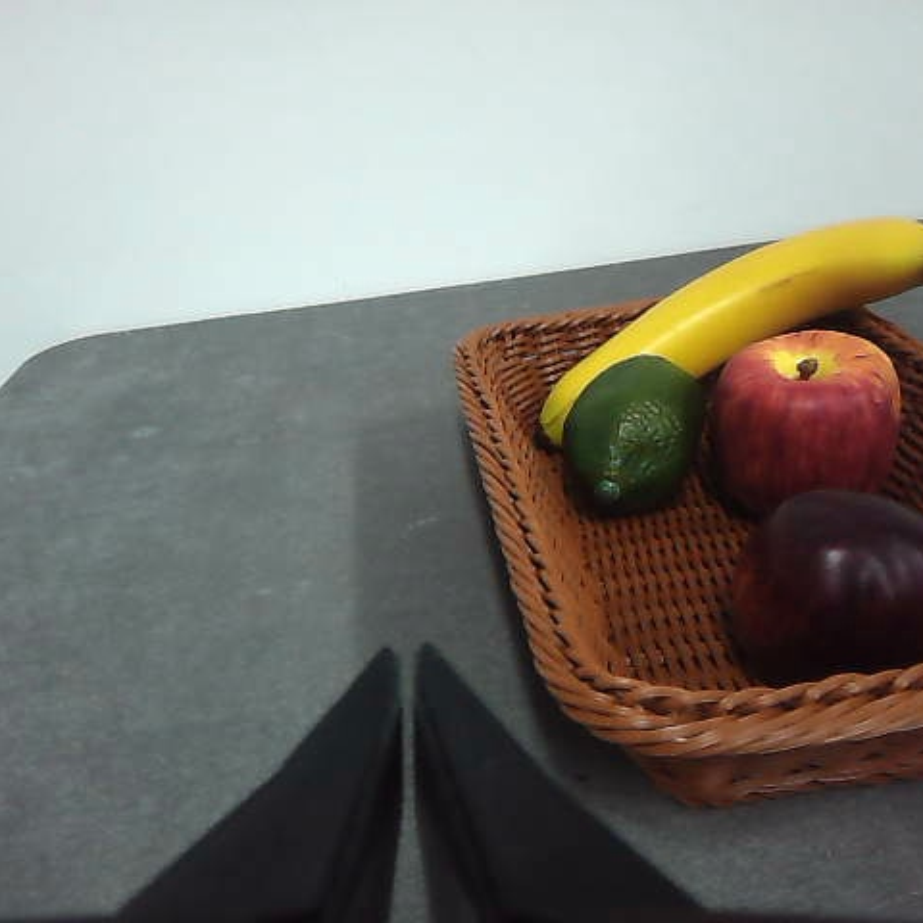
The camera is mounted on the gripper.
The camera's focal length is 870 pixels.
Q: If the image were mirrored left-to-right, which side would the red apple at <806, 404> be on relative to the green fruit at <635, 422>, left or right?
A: left
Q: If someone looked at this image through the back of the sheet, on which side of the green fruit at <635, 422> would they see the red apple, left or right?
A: left
